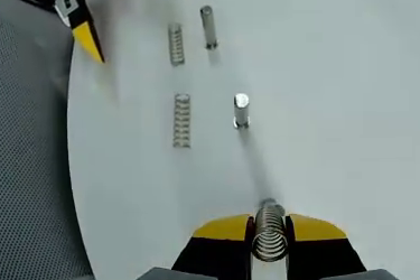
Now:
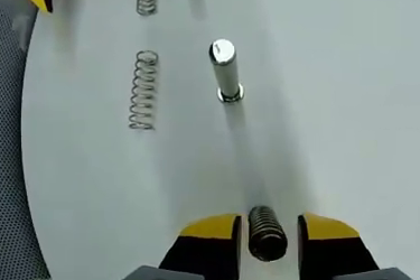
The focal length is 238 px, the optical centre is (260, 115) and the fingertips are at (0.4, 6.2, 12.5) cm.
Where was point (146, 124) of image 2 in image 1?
[184, 143]
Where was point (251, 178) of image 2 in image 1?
[259, 183]
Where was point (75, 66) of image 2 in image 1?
[118, 106]
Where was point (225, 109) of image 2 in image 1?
[239, 134]
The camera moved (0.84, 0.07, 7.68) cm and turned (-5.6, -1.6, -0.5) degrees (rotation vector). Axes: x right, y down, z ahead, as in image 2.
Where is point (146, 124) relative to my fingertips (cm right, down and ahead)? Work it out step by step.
In image 1: (184, 143)
Lens distortion: too large to triangulate
Depth by eye ≈ 14.5 cm
Right of the camera ≈ -7.6 cm
Down from the camera ≈ 0.6 cm
Offset = (right, down, depth) - fingertips = (-7.6, 0.6, 14.5) - (0.4, 6.2, 12.5) = (-8.0, -5.6, 2.0) cm
Between the fingers? no
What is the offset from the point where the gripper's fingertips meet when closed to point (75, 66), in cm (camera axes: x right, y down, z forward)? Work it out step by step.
In image 1: (118, 106)
Lens distortion: too large to triangulate
Depth by eye ≈ 15.3 cm
Right of the camera ≈ -15.6 cm
Down from the camera ≈ -4.1 cm
Offset = (right, down, depth) - fingertips = (-15.6, -4.1, 15.3) - (0.4, 6.2, 12.5) = (-16.0, -10.3, 2.8) cm
Between the fingers? no
